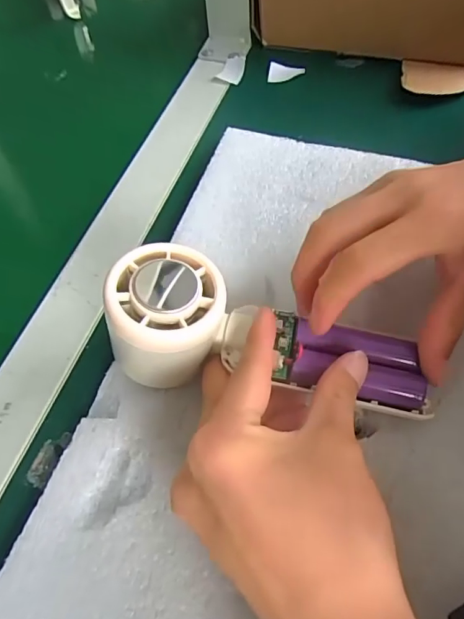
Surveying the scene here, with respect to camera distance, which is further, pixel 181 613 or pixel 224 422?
pixel 181 613

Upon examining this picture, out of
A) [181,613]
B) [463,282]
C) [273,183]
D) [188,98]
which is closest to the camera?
[181,613]

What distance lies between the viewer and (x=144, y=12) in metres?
0.622

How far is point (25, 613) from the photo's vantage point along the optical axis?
0.658ft

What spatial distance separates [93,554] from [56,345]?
121mm

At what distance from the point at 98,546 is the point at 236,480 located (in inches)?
3.78

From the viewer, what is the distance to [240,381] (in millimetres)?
190

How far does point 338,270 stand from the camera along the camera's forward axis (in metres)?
0.200

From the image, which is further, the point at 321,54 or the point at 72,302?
the point at 321,54

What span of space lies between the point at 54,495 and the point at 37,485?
1.9 cm

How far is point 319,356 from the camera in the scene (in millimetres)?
230

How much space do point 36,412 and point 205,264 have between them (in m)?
0.128

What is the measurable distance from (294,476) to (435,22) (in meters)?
0.368

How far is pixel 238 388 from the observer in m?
0.187

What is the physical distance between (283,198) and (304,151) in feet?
0.154

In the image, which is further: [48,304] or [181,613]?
[48,304]

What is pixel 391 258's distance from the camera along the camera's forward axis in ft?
0.646

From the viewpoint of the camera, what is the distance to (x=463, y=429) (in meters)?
0.231

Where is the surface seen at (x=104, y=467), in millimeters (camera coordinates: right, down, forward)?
(-63, 78, 233)

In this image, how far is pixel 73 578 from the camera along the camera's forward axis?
0.680 feet

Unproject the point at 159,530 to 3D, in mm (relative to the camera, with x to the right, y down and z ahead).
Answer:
(-34, 103, 217)

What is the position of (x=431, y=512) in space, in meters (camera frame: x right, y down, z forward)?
(0.092, 0.094, 0.214)

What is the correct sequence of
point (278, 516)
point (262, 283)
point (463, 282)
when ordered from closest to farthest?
point (278, 516)
point (463, 282)
point (262, 283)
